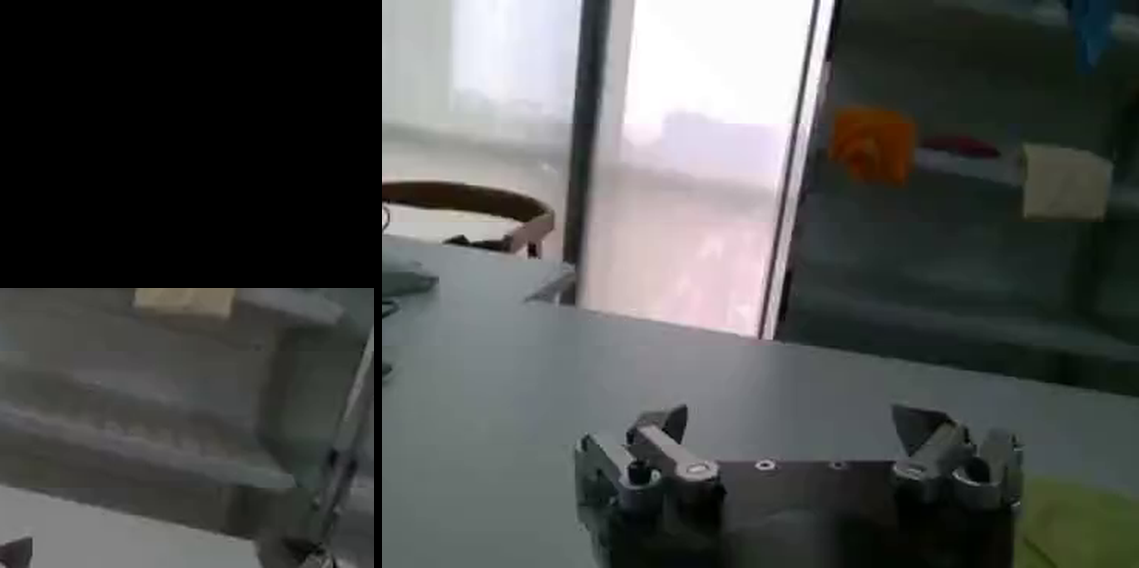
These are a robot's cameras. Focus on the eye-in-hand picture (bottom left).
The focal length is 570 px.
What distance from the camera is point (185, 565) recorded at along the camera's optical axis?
556 millimetres

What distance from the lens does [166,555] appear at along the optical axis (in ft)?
1.85

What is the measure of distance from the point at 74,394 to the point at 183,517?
48.4cm

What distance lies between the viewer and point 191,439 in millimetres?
1271

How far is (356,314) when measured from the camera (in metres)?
1.14

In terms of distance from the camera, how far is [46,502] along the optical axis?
23.71 inches

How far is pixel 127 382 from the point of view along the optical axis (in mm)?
1523

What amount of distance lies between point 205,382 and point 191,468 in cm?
42.6

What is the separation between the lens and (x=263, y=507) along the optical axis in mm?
1580

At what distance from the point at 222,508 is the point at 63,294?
0.72 metres

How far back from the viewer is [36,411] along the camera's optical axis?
114.5cm

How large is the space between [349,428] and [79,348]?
29.05 inches

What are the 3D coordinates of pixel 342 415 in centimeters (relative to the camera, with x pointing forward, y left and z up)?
(110.5, -29.1, 2.4)

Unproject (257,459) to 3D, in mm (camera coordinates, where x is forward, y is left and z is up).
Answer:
(1274, -151, -70)

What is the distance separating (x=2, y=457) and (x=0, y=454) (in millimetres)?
10

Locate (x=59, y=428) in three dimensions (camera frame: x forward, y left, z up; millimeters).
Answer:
(1116, 258, -2)

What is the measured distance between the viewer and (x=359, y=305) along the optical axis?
3.725ft

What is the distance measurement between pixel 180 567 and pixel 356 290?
859 mm
